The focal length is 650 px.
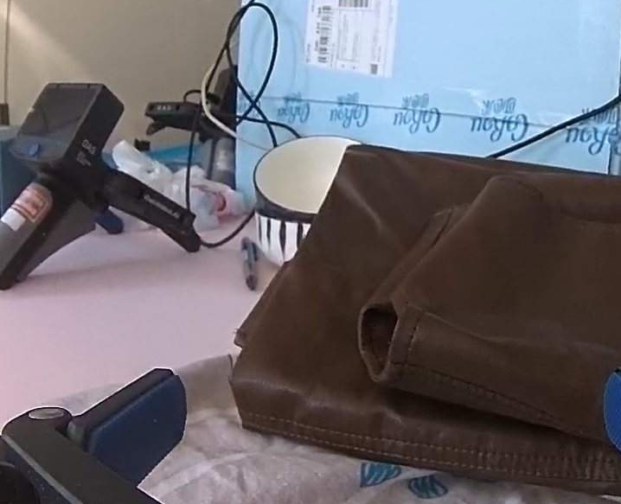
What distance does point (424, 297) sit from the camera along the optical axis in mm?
258

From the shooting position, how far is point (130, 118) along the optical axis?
6.765ft

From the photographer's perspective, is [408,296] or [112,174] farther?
[112,174]

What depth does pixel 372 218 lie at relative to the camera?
1.102 ft

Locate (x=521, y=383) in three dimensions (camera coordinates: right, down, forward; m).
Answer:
(0.067, 0.043, 0.196)

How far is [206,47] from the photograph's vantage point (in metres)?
2.19

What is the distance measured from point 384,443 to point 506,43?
323 mm

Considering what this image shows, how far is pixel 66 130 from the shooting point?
478 millimetres

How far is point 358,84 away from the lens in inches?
22.59

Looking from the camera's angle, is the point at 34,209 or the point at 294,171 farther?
the point at 294,171

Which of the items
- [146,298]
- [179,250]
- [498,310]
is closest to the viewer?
[498,310]

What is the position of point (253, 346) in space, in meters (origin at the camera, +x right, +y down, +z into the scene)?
(-0.024, 0.039, 0.264)

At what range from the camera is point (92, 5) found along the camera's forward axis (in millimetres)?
1872

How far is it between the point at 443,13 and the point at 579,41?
0.417ft

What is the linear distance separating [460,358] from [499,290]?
0.08m

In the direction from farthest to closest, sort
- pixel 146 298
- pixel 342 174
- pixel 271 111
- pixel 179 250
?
pixel 271 111 → pixel 179 250 → pixel 146 298 → pixel 342 174

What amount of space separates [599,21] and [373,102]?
9.06 inches

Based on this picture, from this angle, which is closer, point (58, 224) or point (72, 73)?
point (58, 224)

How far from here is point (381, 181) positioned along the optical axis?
1.143ft

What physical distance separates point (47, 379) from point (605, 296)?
0.29 m

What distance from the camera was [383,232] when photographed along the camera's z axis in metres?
0.33

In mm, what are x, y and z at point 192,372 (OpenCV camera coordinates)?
(-55, 55, 292)
